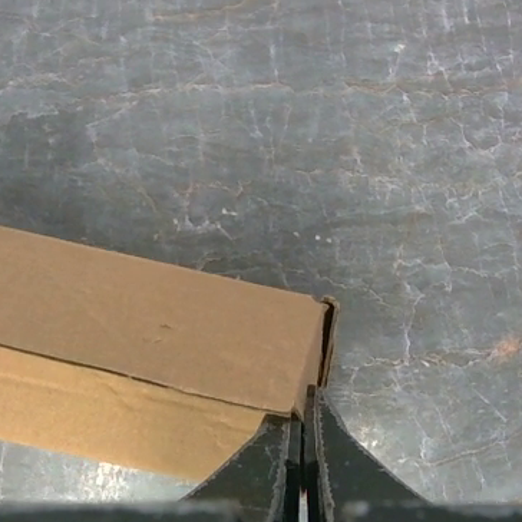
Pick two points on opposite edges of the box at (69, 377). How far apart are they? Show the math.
True size ≈ 6.2 cm
Edge pixels: (53, 450), (99, 250)
Size in pixels = √((99 − 53)² + (450 − 250)²) = 205 px
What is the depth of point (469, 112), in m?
0.35
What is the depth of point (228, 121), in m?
0.35
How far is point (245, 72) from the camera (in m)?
0.35
